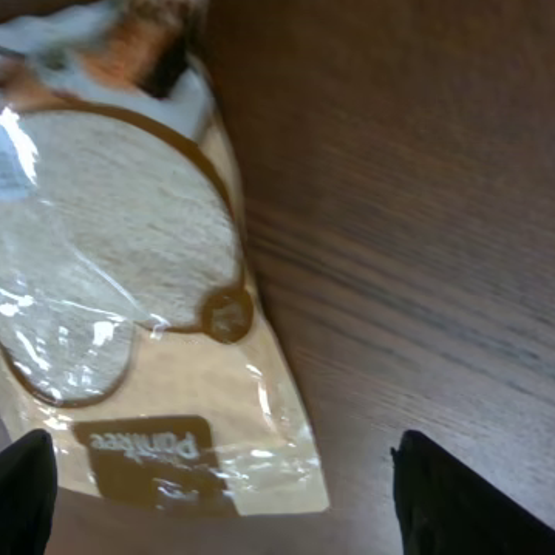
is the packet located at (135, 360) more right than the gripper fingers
No
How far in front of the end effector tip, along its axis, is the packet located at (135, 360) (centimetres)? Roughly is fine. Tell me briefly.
Still 11 cm.
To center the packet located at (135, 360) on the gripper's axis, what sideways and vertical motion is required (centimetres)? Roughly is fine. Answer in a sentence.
Move the gripper 4 cm to the left and 5 cm down.
